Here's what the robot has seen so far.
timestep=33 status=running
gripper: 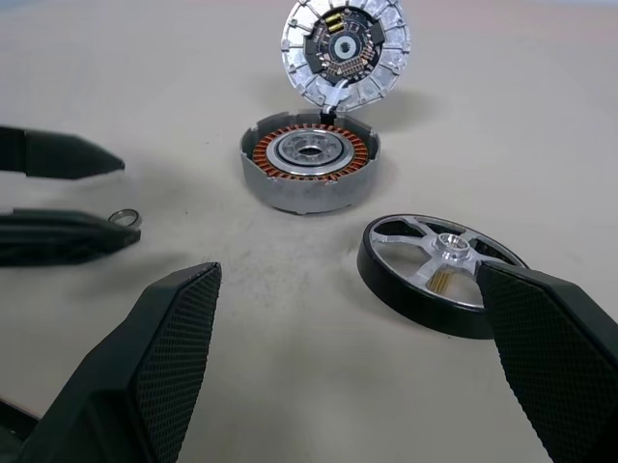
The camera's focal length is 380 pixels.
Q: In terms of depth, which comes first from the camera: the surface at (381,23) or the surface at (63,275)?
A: surface at (63,275)
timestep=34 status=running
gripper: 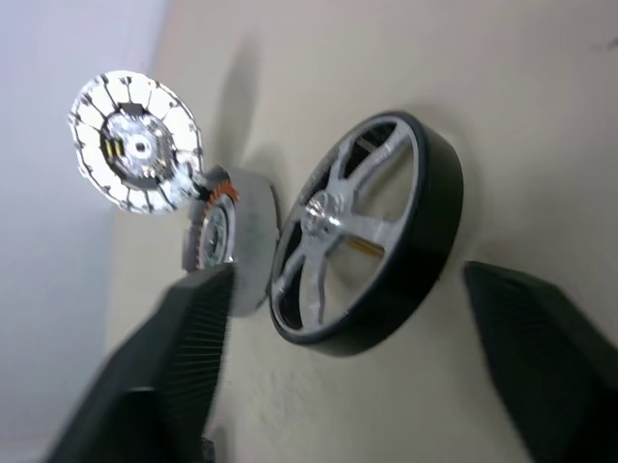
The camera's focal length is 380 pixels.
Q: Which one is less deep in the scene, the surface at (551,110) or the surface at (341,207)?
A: surface at (551,110)
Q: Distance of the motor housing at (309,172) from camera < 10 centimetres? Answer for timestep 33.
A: No
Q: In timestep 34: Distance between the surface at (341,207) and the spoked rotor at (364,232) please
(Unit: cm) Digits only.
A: 1.4
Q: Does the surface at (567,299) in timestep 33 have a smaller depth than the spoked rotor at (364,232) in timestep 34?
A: Yes
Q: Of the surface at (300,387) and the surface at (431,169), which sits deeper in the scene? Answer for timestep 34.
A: surface at (300,387)
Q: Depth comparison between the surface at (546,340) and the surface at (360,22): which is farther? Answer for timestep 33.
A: surface at (360,22)
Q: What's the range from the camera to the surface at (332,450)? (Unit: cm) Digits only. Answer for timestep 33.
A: 13.1
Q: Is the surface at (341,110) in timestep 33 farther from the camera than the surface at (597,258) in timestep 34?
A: Yes
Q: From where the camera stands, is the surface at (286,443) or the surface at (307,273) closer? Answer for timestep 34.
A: surface at (307,273)
